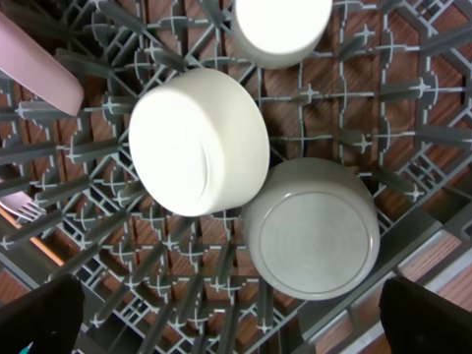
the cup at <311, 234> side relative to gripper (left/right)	right
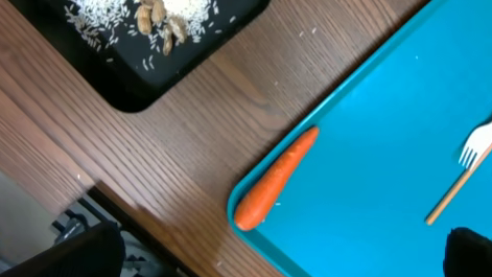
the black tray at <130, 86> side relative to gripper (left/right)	left
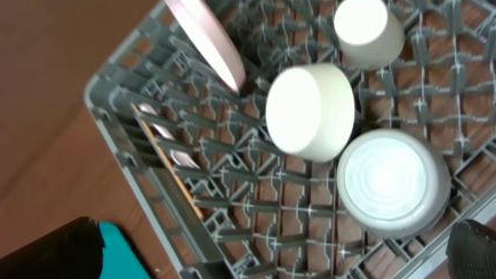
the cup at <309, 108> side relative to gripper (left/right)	right
